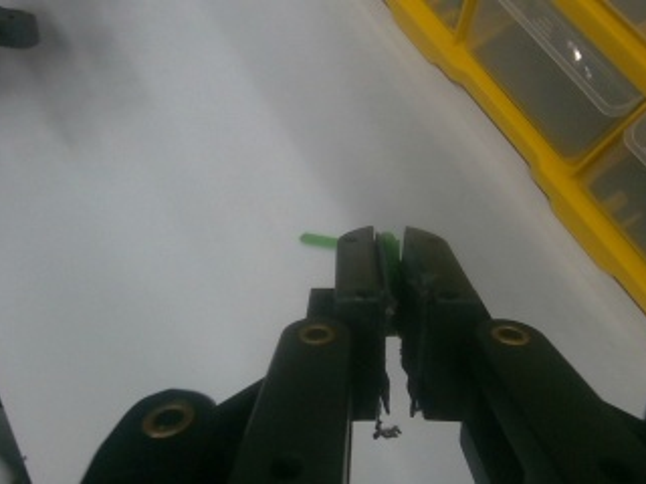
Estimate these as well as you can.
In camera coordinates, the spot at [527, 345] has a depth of 2.6 inches.
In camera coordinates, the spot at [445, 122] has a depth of 12.4 inches.
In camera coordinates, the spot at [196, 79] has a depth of 13.5 inches.
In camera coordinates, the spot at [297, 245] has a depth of 11.7 inches.
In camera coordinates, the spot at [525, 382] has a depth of 2.3 inches.
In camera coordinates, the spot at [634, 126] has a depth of 7.6 inches.
